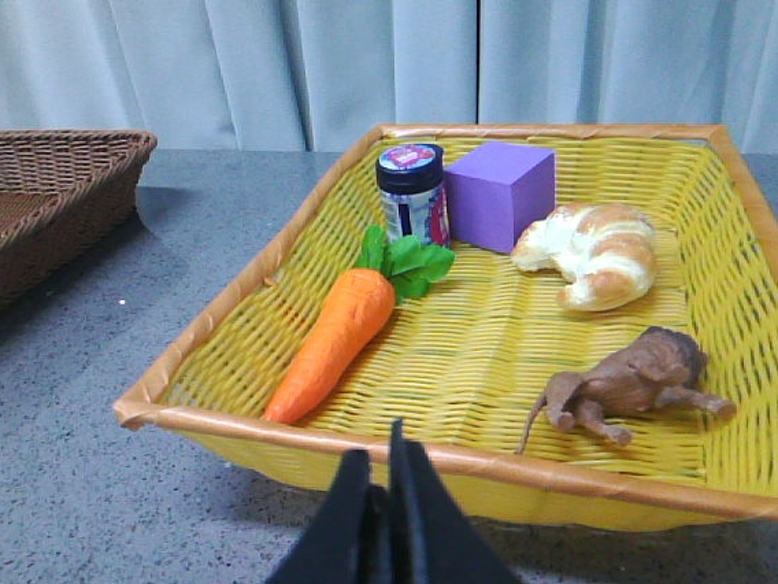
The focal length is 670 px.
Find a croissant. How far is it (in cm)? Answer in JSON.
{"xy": [589, 252], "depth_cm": 43.8}
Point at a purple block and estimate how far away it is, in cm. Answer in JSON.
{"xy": [499, 196], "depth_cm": 48.6}
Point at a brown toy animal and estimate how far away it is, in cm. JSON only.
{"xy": [630, 385], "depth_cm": 33.7}
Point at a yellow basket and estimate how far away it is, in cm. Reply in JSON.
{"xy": [747, 288], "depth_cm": 36.8}
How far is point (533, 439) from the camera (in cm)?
34.6
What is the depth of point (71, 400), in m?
0.415
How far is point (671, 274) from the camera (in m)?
0.468
